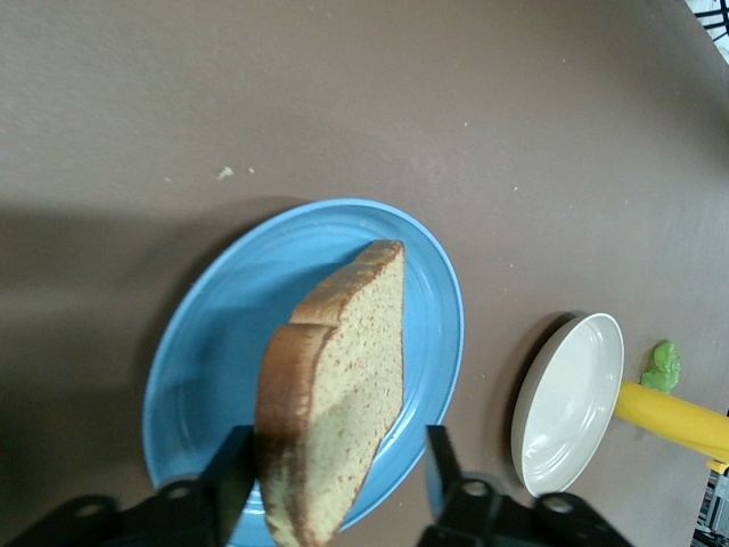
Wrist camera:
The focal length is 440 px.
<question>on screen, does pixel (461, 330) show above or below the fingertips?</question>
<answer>Pixel (461, 330) appears above the fingertips in the shot.</answer>
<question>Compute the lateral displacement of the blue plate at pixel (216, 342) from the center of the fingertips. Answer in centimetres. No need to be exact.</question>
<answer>My estimate is 6cm to the left.</answer>
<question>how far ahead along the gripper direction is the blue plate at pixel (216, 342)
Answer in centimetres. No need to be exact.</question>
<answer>Estimated 4cm.</answer>
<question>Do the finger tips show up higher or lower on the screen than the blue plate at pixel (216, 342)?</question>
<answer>The finger tips are lower in the frame.</answer>
